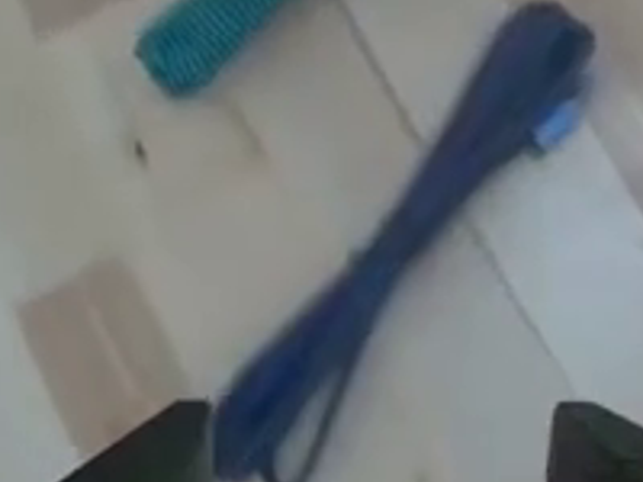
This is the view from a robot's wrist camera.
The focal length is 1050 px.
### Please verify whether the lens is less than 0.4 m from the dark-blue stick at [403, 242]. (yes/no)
Yes

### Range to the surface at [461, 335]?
0.299 m

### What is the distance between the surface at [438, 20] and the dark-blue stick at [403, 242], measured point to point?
0.073 m

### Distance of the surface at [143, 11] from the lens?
0.334 m

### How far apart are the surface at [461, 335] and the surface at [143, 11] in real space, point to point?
0.144 m

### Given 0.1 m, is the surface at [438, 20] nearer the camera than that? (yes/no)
No

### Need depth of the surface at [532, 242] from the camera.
0.304 m

